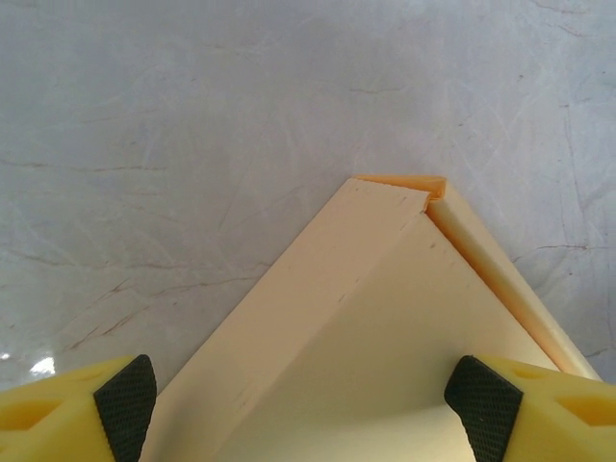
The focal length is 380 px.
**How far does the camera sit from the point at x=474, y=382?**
Approximately 8.5 cm

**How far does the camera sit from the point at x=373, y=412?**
Approximately 8.3 cm

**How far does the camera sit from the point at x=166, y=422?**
Approximately 9.4 cm

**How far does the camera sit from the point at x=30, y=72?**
Approximately 8.5 cm

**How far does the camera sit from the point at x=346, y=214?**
Approximately 9.8 cm

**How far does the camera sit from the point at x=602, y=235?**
Approximately 15.5 cm

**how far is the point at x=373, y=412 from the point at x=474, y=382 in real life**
Approximately 2.4 cm

